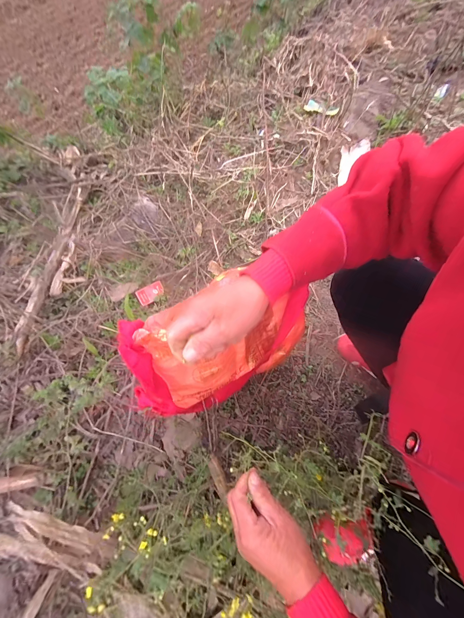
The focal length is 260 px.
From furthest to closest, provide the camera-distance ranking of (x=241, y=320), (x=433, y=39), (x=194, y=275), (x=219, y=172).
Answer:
1. (x=433, y=39)
2. (x=219, y=172)
3. (x=194, y=275)
4. (x=241, y=320)

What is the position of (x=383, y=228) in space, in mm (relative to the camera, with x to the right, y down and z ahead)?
(157, -84, 269)

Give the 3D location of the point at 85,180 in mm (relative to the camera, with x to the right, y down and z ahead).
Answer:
(-574, -505, 1013)

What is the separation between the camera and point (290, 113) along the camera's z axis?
1.11 metres

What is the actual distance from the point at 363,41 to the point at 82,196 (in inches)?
58.80

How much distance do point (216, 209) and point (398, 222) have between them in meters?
0.74

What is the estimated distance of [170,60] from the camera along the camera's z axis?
123.9 cm

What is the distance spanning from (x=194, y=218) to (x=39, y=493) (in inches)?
31.86

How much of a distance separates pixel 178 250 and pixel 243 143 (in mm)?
569

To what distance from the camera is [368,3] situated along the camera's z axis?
153.3 cm

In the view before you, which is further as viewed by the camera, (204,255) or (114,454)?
(204,255)

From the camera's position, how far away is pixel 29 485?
54.1 cm

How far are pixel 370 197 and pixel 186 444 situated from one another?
667mm

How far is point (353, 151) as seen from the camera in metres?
0.96

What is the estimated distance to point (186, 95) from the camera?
4.226 ft

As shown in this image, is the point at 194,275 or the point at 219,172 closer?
the point at 194,275

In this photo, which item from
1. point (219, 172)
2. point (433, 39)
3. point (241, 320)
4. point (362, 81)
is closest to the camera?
point (241, 320)

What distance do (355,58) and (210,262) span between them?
121.6 cm

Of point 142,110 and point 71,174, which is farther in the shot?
point 142,110

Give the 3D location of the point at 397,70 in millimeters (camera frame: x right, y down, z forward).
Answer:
(748, -1078, 1169)

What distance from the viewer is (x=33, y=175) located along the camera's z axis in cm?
119.7

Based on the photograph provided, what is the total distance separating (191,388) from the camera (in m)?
0.46

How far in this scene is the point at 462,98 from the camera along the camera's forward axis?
3.539 ft
